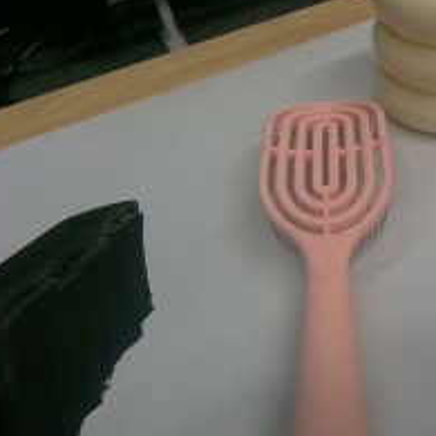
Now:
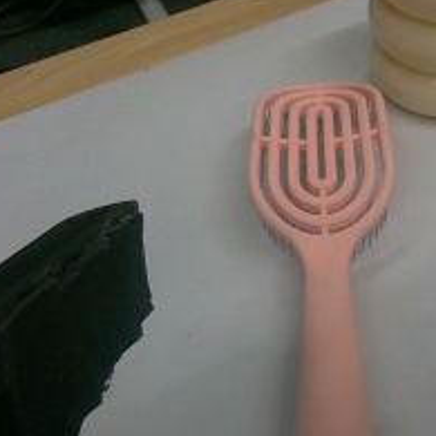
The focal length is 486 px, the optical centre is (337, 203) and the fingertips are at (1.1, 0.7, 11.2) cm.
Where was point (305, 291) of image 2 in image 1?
[306, 289]
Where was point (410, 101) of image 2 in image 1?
[411, 119]
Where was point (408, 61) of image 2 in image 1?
[408, 82]
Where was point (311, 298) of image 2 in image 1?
[312, 294]
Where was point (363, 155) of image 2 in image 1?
[364, 164]
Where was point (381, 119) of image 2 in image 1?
[381, 132]
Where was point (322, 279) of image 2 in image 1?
[322, 276]
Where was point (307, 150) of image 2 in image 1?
[313, 160]
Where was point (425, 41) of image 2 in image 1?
[423, 62]
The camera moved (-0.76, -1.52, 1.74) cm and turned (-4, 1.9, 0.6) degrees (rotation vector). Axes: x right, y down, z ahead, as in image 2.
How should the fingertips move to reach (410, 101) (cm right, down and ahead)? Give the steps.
In image 1: (411, 119)
Lens distortion: small
Without the rotation = (411, 119) rotated by (4, -1.9, -0.6) degrees = (394, 83)
Shift in y = 83 - 101 = -18 px
Pixels from centre = 83 - 203 = -120 px
Depth = (focal length * move down - pixels from centre * move ahead) / shift = (486 * (-1.52) - (-120) * 1.74) / (-18) = (-738.72 - (-208.8)) / (-18) = -529.92 / (-18) = 29.4 cm
Right of the camera = (x - centre x) * depth / focal length = (410 - 337) * 29.4 / 486 = 4.4 cm
Down from the camera = (y - centre y) * depth / focal length = (101 - 203) * 29.4 / 486 = -6.2 cm
Offset = (right, down, depth) - fingertips = (4.4, -6.2, 29.4) - (1.1, 0.7, 11.2) = (3.3, -6.9, 18.2) cm
Between the fingers? no
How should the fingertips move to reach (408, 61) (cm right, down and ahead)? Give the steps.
In image 1: (408, 82)
Lens distortion: small
Without the rotation = (408, 82) rotated by (4, -1.9, -0.6) degrees = (391, 45)
Shift in x = 391 - 408 = -17 px
Pixels from centre = 391 - 337 = 54 px
Depth = (focal length * move right - pixels from centre * move ahead) / shift = (486 * (-0.76) - 54 * 1.74) / (-17) = (-369.36 - 93.96) / (-17) = -463.32 / (-17) = 27.3 cm
Right of the camera = (x - centre x) * depth / focal length = (408 - 337) * 27.3 / 486 = 4.0 cm
Down from the camera = (y - centre y) * depth / focal length = (61 - 203) * 27.3 / 486 = -8.0 cm
Offset = (right, down, depth) - fingertips = (4.0, -8.0, 27.3) - (1.1, 0.7, 11.2) = (2.9, -8.7, 16.1) cm
Between the fingers? no
